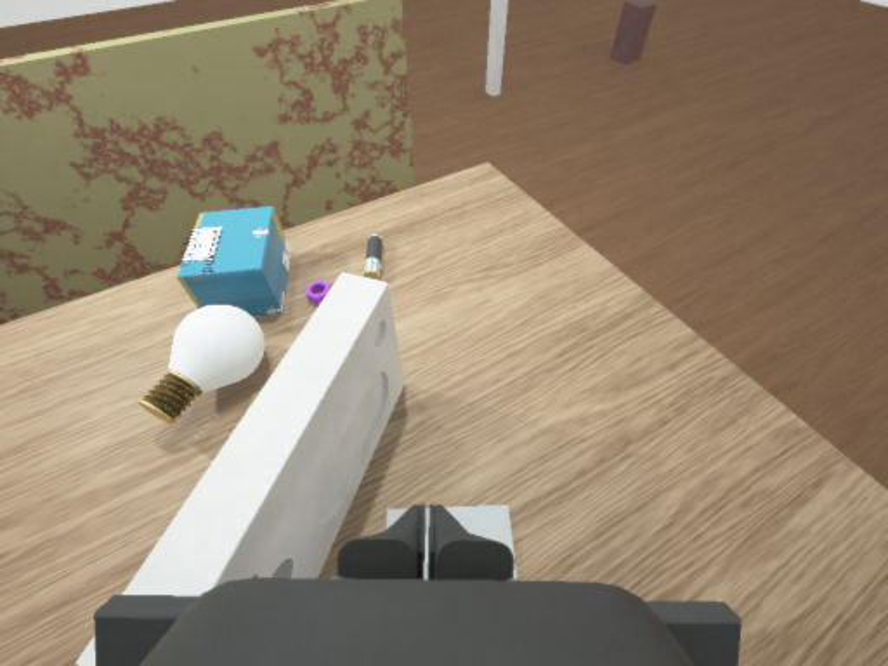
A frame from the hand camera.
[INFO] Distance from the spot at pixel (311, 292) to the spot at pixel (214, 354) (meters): 0.104
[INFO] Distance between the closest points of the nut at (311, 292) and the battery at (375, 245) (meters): 0.030
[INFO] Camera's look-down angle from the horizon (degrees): 52
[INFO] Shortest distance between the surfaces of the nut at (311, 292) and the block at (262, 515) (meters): 0.087
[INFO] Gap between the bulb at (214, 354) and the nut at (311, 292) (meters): 0.053
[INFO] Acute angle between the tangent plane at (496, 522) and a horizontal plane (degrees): 0
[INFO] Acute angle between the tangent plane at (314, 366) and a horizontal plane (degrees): 0
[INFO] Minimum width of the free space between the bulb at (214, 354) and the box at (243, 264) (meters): 0.022
